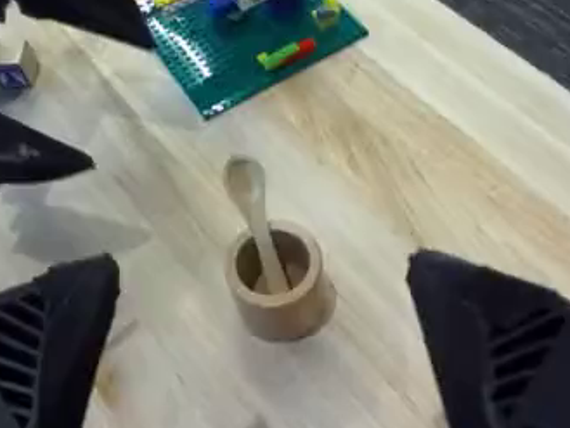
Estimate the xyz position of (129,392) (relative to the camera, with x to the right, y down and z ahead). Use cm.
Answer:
(-10.0, 11.4, 40.0)

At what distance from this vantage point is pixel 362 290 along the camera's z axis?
1.386ft

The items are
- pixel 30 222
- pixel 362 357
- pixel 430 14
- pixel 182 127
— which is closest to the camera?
pixel 362 357

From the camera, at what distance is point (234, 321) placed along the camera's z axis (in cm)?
41.8

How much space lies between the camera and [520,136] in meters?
0.475

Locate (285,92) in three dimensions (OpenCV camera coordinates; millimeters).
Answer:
(-1, -99, 518)

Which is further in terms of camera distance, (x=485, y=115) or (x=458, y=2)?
(x=458, y=2)

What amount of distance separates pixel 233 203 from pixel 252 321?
0.111 metres

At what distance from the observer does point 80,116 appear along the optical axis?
0.525 meters

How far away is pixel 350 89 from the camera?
513 millimetres

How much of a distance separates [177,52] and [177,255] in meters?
0.197

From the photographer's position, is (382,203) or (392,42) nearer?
(382,203)

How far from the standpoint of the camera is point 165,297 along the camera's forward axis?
1.420ft

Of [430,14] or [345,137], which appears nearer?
[345,137]

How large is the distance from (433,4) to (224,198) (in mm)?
256

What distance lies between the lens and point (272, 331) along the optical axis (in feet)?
1.280

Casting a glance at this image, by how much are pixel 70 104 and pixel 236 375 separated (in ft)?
0.923

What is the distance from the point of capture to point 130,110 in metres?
0.525

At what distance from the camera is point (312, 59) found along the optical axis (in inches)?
20.89

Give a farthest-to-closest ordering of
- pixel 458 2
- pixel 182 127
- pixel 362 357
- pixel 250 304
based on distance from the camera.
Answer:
pixel 458 2 > pixel 182 127 > pixel 362 357 > pixel 250 304

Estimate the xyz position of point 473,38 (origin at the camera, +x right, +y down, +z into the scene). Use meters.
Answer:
(0.154, -0.144, 0.529)

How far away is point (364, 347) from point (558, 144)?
0.211 metres

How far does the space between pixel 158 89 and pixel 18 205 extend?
5.87 inches
